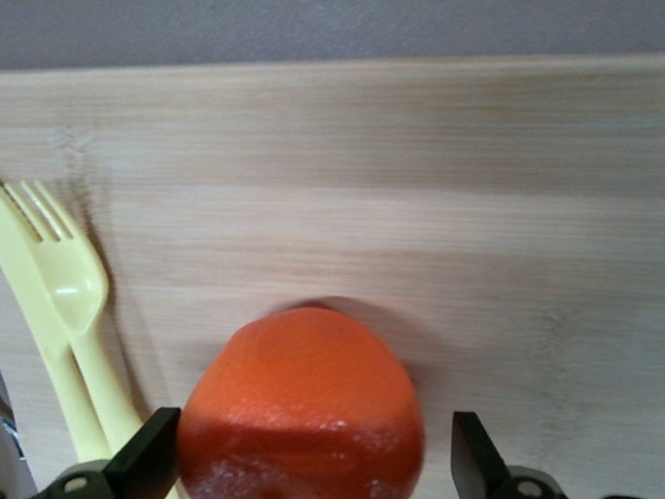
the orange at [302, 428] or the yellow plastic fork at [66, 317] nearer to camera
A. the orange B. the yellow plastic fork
A.
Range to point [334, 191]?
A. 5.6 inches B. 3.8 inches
A.
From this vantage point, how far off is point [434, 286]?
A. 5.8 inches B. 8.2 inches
A.
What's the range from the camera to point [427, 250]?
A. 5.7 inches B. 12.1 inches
A.
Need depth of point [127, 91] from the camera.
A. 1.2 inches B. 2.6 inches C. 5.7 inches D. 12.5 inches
C.
